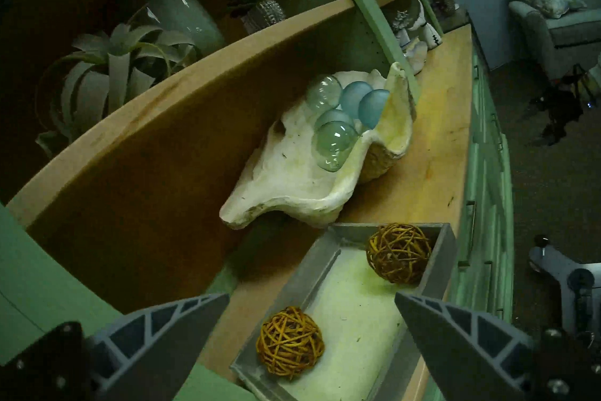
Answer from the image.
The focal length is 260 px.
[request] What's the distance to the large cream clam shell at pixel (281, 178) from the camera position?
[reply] 54.8 cm
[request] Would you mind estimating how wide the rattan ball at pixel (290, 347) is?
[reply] 7.9 cm
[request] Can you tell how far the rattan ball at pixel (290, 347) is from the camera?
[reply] 28.8 cm
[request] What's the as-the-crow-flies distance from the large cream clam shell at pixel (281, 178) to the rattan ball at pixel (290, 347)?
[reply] 35.6 cm
